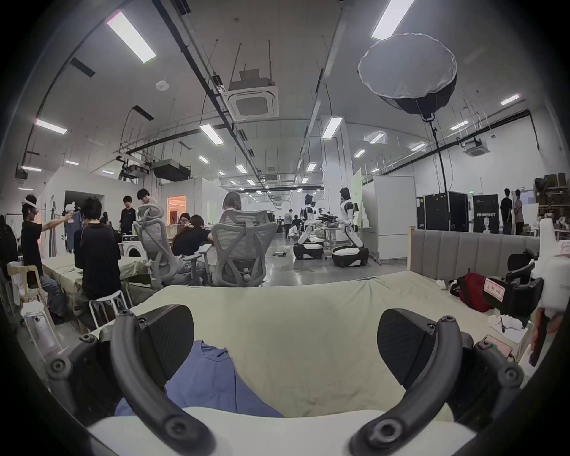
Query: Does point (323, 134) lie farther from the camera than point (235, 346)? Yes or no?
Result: Yes.
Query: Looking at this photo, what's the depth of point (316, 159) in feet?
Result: 23.0 ft.
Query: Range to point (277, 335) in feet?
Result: 2.0 ft.
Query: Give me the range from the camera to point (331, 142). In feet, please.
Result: 19.0 ft.
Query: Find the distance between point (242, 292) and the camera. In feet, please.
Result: 3.5 ft.
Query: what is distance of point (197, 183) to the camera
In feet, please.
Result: 20.6 ft.
